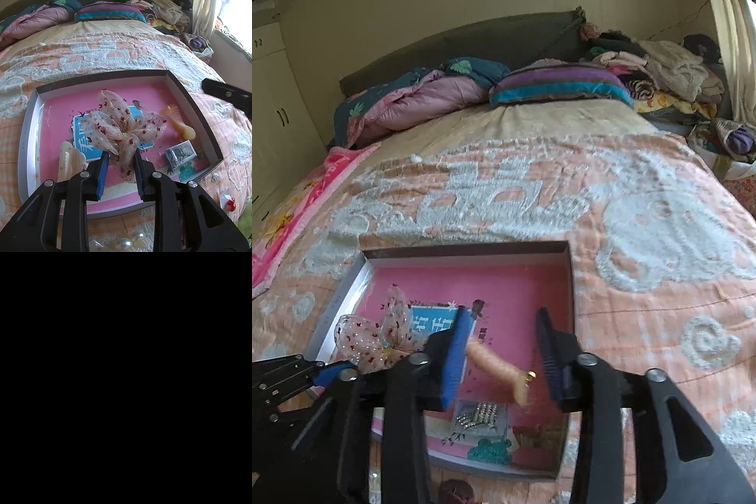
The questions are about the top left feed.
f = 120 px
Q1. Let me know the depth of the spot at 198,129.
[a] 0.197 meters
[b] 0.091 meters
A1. a

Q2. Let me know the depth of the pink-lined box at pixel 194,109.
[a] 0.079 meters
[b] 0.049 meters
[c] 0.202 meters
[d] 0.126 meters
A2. c

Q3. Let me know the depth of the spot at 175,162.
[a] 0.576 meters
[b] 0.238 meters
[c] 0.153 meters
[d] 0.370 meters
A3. c

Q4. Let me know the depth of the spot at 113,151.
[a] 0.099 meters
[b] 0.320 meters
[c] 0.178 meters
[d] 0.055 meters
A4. a

